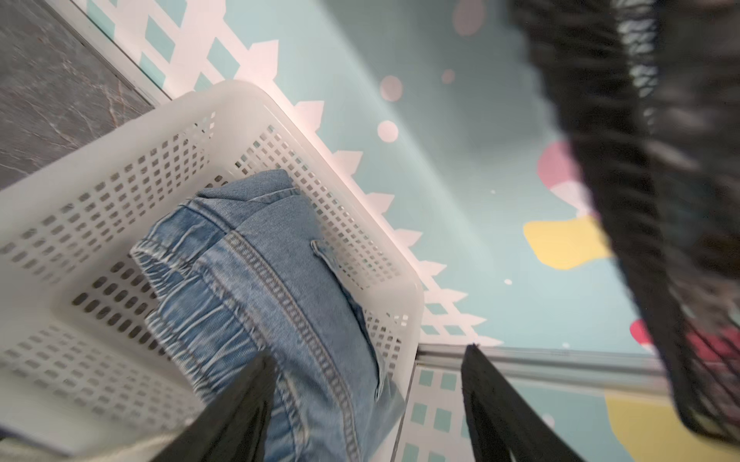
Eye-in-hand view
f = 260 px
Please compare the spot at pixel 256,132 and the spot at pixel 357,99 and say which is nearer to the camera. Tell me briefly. Going with the spot at pixel 357,99.
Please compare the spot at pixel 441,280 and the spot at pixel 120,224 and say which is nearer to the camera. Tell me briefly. Going with the spot at pixel 120,224.
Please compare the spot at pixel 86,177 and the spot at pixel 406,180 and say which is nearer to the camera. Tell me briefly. Going with the spot at pixel 86,177.
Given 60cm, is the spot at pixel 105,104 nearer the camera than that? Yes.
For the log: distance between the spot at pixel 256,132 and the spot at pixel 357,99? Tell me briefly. Looks like 12.1cm.
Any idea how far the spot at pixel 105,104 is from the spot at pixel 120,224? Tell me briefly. I'd say 14.3cm.
